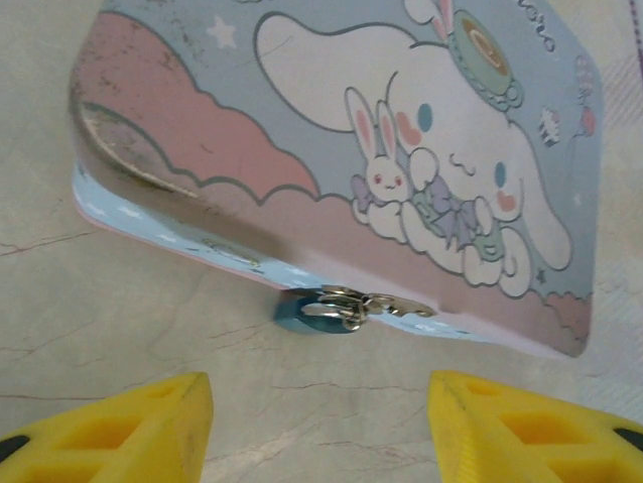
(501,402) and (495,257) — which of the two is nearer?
(501,402)

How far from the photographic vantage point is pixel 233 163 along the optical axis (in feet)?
0.24

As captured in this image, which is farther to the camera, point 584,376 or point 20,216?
point 584,376

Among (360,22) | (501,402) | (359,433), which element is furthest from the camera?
(359,433)

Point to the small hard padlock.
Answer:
[324, 311]

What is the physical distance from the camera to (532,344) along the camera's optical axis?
12.5 centimetres

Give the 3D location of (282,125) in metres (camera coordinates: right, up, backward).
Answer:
(-0.008, 0.023, -0.079)

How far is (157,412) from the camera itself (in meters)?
0.07

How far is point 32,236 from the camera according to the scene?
114 millimetres

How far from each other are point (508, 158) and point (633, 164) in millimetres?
383

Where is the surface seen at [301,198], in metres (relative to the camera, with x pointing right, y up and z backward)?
(-0.004, 0.009, -0.080)

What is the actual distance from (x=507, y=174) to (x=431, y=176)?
3.6 centimetres

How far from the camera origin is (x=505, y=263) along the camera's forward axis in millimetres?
118

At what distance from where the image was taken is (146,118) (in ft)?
0.21

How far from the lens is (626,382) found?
0.34 metres

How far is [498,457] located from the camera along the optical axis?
61 mm

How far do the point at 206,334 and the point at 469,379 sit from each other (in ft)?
0.30

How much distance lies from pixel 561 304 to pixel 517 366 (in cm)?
13.2
